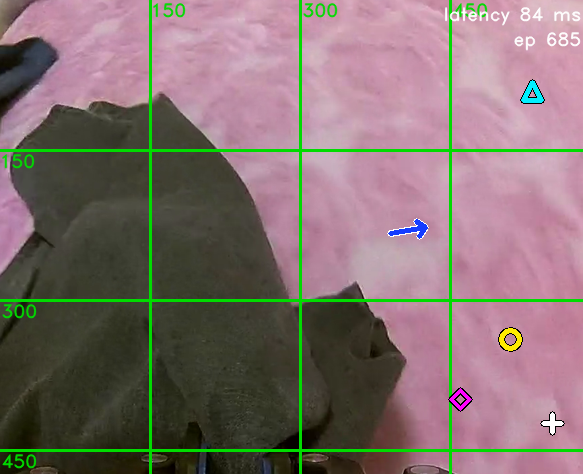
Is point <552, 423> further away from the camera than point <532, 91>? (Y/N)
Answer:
N
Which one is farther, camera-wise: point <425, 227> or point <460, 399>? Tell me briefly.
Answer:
Seen from the camera, of point <425, 227> and point <460, 399> the further one is point <425, 227>.
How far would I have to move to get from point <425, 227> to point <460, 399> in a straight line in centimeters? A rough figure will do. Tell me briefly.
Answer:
The segment joining point <425, 227> and point <460, 399> has a length of 12 cm.
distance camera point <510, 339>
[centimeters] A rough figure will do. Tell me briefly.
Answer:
The z-distance from the camera to point <510, 339> is 27 cm.
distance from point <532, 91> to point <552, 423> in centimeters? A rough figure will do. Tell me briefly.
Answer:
The real-world distance between point <532, 91> and point <552, 423> is approximately 24 cm.
